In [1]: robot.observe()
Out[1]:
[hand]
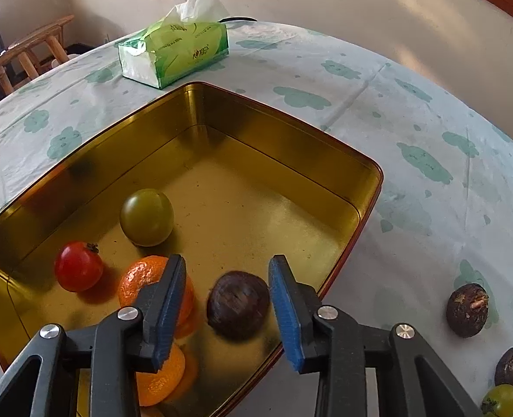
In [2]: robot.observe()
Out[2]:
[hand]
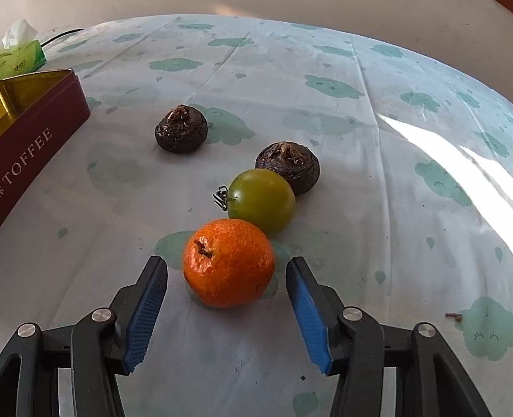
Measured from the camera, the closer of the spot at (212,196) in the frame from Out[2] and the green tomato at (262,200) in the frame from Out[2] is the green tomato at (262,200) in the frame from Out[2].
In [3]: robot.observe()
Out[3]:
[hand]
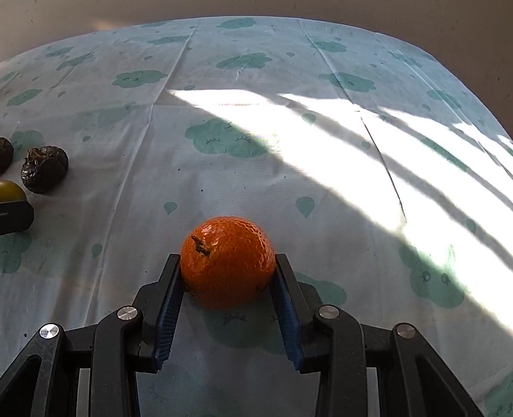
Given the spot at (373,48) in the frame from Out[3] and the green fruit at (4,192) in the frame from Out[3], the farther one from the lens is the spot at (373,48) in the frame from Out[3].
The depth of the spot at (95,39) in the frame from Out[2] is 38.3 centimetres.
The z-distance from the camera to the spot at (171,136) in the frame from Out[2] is 17.2 centimetres.
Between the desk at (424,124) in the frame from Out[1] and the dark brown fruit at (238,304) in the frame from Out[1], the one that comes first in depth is the dark brown fruit.
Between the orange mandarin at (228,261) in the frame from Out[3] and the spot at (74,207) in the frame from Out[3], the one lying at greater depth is the spot at (74,207) in the frame from Out[3].
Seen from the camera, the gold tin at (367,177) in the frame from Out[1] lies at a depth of 16.7 centimetres.
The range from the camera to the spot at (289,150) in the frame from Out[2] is 15.4 centimetres.
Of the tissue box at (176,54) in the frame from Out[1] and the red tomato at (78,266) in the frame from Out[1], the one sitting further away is the tissue box.
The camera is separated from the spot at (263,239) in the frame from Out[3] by 10.8 centimetres.
